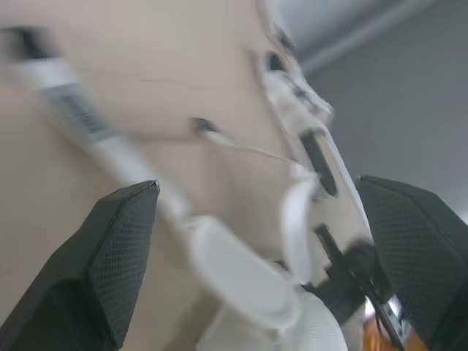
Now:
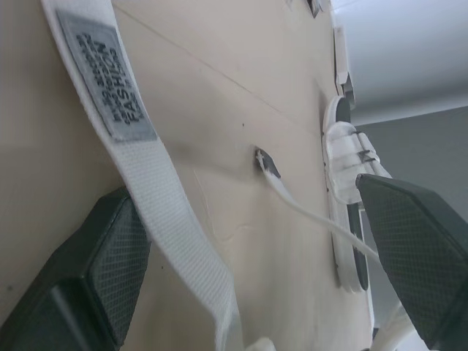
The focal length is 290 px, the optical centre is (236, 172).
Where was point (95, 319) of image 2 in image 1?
on the gripper
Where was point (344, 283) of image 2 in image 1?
[312, 194]
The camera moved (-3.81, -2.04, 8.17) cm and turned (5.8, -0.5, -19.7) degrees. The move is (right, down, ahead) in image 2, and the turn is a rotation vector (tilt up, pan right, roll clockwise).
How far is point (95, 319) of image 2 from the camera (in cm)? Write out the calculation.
Match in image 1: it moves with the camera, so can't triangulate
Depth by eye ≈ 6.0 cm
